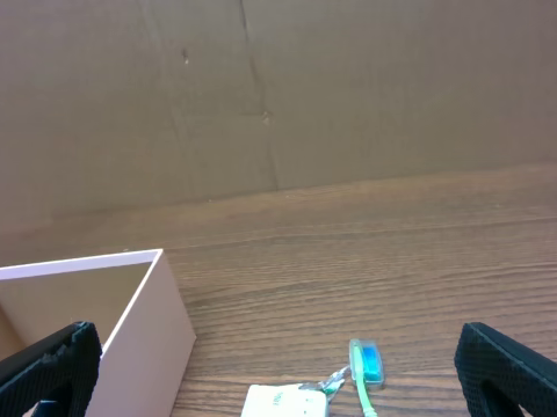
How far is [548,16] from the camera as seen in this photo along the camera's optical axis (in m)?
0.487

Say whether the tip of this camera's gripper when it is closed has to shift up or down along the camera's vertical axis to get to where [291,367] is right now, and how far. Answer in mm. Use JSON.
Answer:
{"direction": "down", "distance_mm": 98}

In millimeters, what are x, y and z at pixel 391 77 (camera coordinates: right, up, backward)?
(163, 190, -542)

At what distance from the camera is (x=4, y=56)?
58.5 cm

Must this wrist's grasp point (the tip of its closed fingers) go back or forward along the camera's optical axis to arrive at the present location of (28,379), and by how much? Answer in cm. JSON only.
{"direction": "back", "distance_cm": 2.5}

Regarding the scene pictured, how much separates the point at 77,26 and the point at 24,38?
0.303ft

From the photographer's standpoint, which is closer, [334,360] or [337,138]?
[334,360]

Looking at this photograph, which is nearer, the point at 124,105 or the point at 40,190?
the point at 124,105

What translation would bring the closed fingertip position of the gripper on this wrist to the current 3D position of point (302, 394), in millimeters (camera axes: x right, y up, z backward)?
(18, -94, -164)

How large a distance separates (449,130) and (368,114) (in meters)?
0.124

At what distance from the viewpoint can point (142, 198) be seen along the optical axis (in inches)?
26.83

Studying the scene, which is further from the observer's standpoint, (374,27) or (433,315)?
(374,27)

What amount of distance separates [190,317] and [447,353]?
24.3 cm

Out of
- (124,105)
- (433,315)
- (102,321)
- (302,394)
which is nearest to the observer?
(302,394)

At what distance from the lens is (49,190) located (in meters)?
0.694

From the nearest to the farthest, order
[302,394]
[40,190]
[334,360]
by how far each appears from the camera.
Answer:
[302,394], [334,360], [40,190]

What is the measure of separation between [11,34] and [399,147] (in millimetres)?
627

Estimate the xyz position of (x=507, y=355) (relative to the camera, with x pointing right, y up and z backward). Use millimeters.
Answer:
(46, -29, -75)

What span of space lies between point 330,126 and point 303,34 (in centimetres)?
13.9

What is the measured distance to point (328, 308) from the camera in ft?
1.207

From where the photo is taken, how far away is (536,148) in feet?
1.856

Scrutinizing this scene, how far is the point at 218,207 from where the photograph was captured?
0.628 m

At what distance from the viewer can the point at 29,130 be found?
64.1 cm

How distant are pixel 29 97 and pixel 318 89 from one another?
477 mm

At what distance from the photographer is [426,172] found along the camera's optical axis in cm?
60.1

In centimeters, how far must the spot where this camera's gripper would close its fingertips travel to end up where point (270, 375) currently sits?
23.8

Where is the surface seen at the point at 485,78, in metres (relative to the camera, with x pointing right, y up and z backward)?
(0.291, 0.184, -0.529)
